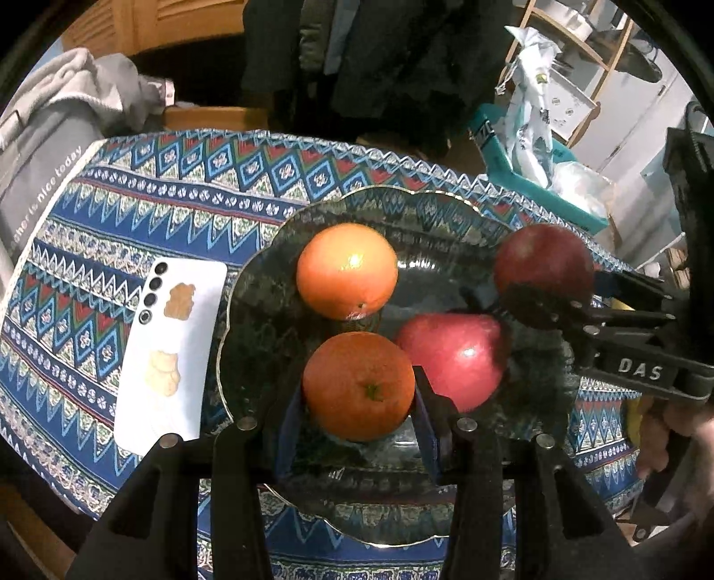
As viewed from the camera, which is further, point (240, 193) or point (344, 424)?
point (240, 193)

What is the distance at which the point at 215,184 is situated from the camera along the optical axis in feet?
0.725

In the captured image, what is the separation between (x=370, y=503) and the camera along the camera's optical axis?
14.8 centimetres

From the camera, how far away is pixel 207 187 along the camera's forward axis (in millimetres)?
219

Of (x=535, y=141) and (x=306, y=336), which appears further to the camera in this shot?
(x=535, y=141)

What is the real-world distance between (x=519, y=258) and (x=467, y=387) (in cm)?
8.3

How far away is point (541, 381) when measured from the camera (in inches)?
7.21

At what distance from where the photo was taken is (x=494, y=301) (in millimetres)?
210

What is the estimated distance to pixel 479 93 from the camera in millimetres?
360

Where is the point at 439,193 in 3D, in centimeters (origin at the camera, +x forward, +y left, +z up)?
(19.9, -6.7, 8.6)

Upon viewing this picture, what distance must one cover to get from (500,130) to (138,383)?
671mm

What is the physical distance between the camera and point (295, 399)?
0.091m

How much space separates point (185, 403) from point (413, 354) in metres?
0.153

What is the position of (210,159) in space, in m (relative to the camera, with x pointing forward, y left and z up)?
(0.223, 0.147, 0.144)

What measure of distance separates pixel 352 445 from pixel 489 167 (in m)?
0.476

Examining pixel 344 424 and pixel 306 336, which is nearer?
pixel 344 424

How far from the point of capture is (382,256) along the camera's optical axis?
0.557ft
